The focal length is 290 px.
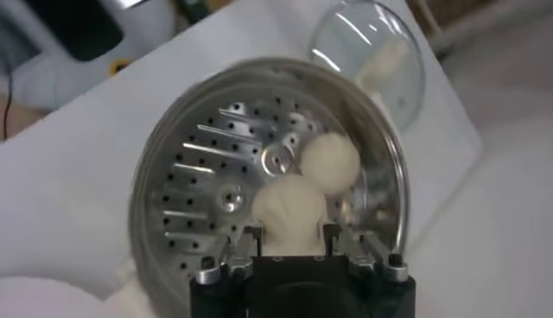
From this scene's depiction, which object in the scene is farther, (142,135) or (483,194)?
(483,194)

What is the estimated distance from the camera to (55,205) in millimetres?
389

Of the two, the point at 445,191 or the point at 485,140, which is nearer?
the point at 445,191

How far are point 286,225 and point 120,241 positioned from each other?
307 mm

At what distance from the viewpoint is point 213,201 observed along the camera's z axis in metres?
0.316

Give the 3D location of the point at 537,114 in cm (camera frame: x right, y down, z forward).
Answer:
(66.2, -12.3, 73.1)

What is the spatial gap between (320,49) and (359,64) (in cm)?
8.9

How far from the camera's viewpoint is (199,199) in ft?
1.018

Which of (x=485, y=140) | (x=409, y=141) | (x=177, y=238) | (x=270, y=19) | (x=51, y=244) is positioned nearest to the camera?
(x=177, y=238)

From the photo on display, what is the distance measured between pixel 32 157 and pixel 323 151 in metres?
0.388

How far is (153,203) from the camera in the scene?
0.289m

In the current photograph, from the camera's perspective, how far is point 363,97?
0.319 m

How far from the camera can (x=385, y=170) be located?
356mm

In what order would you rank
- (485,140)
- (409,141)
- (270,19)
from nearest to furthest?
(270,19)
(409,141)
(485,140)

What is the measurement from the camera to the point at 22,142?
1.247 ft

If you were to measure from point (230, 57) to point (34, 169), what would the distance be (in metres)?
0.332

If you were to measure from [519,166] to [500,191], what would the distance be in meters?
0.086

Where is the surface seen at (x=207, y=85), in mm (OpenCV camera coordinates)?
(-64, -69, 256)

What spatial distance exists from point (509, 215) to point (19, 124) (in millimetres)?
1214

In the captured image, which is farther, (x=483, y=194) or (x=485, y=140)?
(x=485, y=140)

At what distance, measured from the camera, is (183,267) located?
0.303 meters

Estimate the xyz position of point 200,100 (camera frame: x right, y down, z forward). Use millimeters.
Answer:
(-84, -65, 304)

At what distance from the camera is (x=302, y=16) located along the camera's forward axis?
0.558 m
